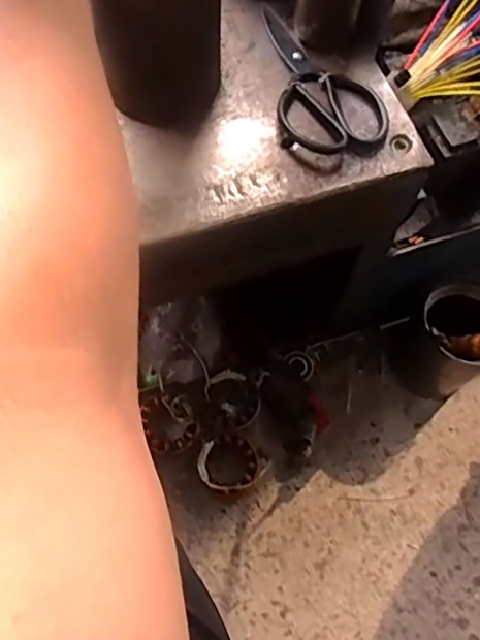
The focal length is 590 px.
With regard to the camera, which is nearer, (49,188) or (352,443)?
(49,188)

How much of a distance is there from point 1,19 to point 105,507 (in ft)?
0.638

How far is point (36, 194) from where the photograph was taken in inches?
7.28

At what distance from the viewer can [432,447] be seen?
88.5 cm

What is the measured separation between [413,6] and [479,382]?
0.540 meters

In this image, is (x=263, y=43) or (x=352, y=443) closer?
(x=263, y=43)

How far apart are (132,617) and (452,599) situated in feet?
2.504

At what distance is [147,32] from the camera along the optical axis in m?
0.432

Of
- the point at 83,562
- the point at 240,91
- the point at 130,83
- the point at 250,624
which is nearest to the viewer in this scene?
the point at 83,562

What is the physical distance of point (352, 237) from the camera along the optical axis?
0.623 metres

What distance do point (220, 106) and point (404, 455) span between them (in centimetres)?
57.3

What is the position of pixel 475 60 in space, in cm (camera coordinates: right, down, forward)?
(25.8, -28.6, 64.3)

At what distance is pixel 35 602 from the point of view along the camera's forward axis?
0.497ft

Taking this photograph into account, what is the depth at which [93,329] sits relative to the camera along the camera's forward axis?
0.629 feet

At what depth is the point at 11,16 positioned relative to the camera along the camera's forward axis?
227mm

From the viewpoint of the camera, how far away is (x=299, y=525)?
2.738 ft

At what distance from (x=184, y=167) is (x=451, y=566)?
0.642 metres

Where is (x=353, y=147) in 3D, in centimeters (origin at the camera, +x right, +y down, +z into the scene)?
(10.3, -16.0, 53.5)

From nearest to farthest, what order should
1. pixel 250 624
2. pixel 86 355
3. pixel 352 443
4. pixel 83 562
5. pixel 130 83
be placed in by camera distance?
pixel 83 562
pixel 86 355
pixel 130 83
pixel 250 624
pixel 352 443

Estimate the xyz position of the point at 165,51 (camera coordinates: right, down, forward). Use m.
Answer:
(-0.060, -0.216, 0.451)

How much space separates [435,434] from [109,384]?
78.0cm

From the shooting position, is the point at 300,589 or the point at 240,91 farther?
the point at 300,589

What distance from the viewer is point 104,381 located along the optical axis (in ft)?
0.635
